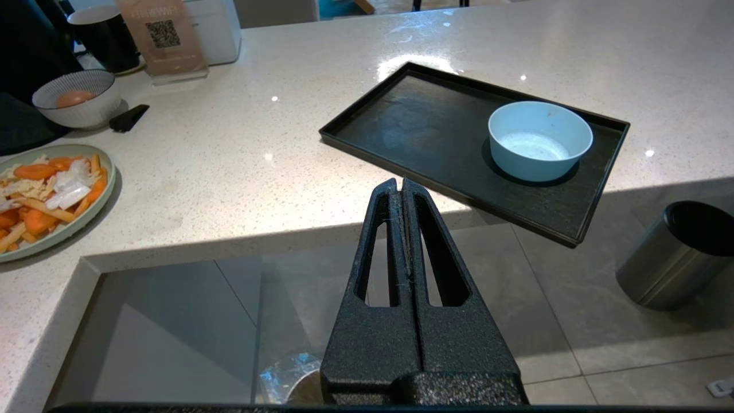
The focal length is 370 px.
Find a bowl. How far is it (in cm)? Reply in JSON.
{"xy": [541, 136], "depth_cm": 50.2}
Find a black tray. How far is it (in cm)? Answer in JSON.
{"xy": [411, 128], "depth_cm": 54.8}
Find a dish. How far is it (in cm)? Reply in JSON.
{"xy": [34, 188], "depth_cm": 46.0}
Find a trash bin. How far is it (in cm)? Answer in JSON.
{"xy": [684, 251], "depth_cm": 103.8}
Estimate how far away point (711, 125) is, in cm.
53.7
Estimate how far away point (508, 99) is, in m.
0.582
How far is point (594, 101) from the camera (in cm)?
59.0
